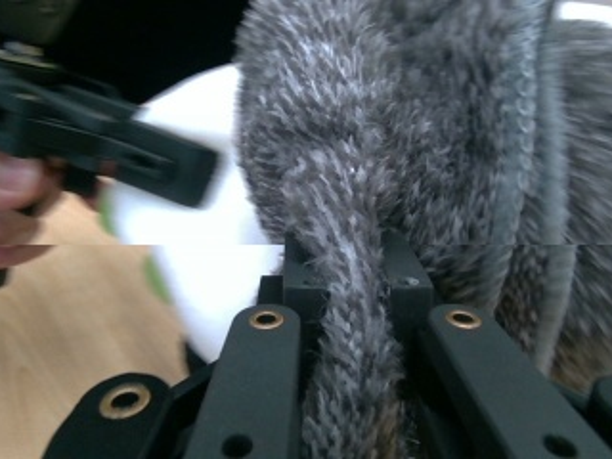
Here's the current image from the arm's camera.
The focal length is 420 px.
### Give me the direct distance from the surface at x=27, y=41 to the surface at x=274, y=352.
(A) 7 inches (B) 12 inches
A

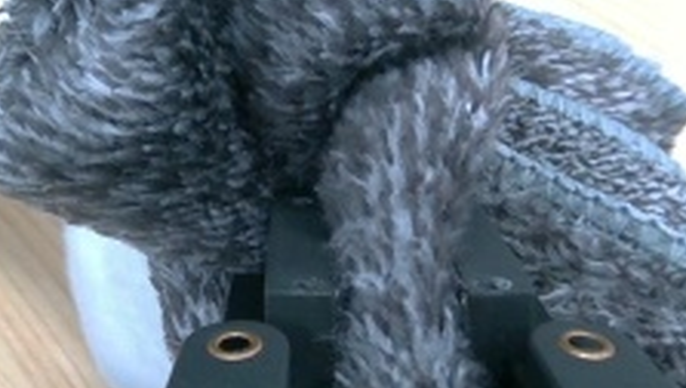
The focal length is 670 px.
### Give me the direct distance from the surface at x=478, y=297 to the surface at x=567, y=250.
2 inches

